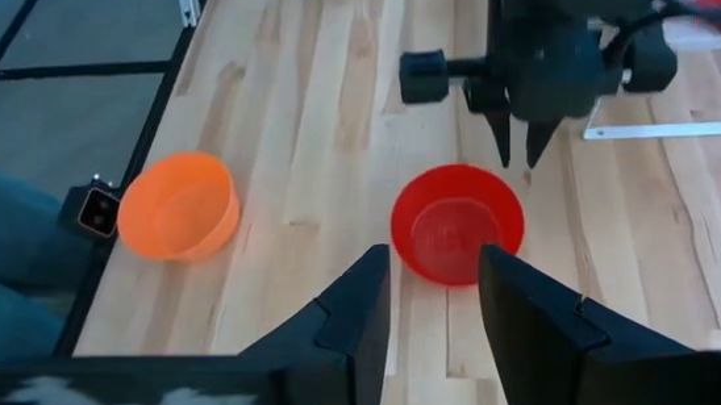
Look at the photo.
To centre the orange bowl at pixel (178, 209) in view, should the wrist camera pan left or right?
left
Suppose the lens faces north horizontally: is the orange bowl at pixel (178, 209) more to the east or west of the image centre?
west
